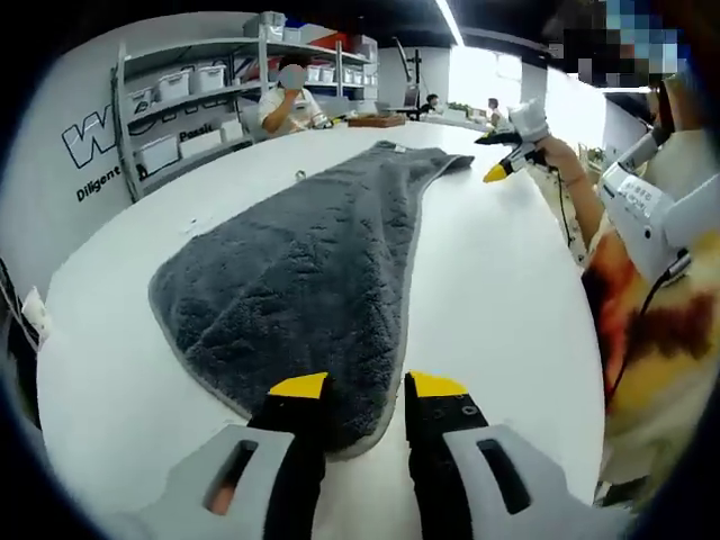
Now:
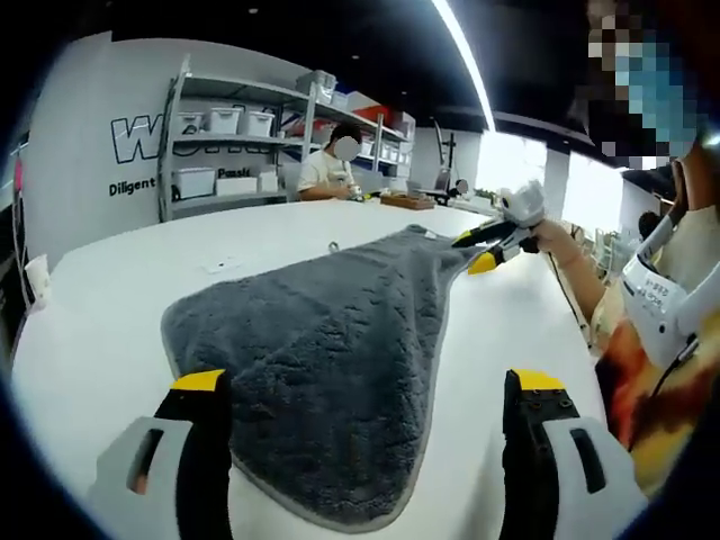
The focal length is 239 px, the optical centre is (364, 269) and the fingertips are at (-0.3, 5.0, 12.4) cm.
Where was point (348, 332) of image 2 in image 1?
[316, 252]
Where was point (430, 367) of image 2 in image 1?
[402, 275]
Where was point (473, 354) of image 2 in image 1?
[448, 261]
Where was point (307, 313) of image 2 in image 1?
[276, 243]
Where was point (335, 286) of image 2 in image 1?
[303, 212]
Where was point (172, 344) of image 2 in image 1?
[160, 309]
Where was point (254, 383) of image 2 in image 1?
[231, 320]
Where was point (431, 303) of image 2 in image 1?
[401, 213]
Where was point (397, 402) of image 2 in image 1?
[367, 313]
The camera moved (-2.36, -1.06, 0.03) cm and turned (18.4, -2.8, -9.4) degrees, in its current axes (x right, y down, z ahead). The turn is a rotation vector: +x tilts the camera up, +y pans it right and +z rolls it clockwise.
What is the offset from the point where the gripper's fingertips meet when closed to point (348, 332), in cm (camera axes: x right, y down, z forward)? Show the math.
In image 1: (316, 252)
Lens distortion: small
Corrected for the turn = (316, 252) rotated by (-18.4, 2.8, 9.4) degrees = (324, 323)
Shift in x = 324 - 348 = -24 px
Pixels from centre = 324 - 364 = -40 px
Depth = (focal length · move right - pixels from centre · move ahead) / shift = (239 · (-2.36) - (-40) · 0.03) / (-24) = (-564.04 - (-1.2)) / (-24) = -562.84 / (-24) = 23.5 cm
Right of the camera ≈ -1.7 cm
Down from the camera ≈ 6.4 cm
Offset = (right, down, depth) - fingertips = (-1.7, 6.4, 23.5) - (-0.3, 5.0, 12.4) = (-1.4, 1.4, 11.1) cm
If I closed now, would that point be between the fingertips? no
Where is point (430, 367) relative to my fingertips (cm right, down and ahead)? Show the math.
In image 1: (402, 275)
Lens distortion: too large to triangulate
Depth ≈ 20.0 cm
Right of the camera ≈ 6.0 cm
Down from the camera ≈ 9.0 cm
Offset = (right, down, depth) - fingertips = (6.0, 9.0, 20.0) - (-0.3, 5.0, 12.4) = (6.3, 4.0, 7.6) cm
If I closed now, would that point be between the fingertips? no
